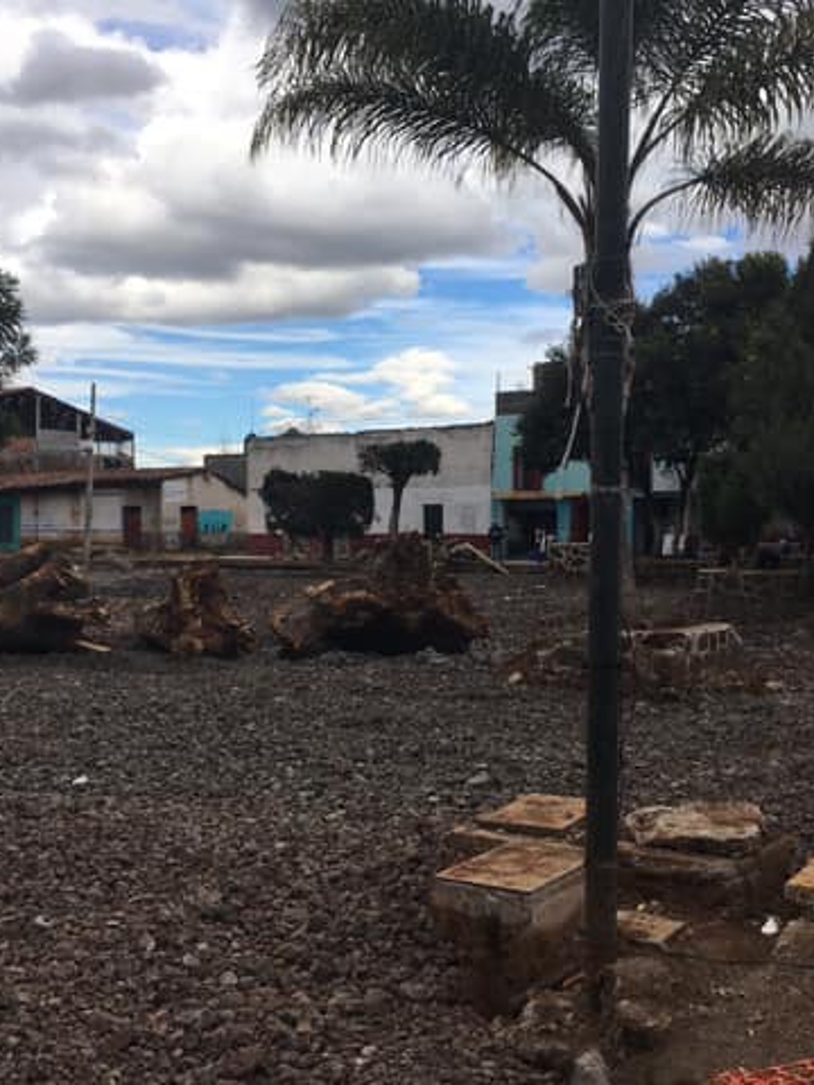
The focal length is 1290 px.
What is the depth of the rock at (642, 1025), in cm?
383.0
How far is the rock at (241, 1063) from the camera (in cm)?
375.2
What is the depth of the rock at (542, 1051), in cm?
378.3
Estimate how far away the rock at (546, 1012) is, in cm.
403.9
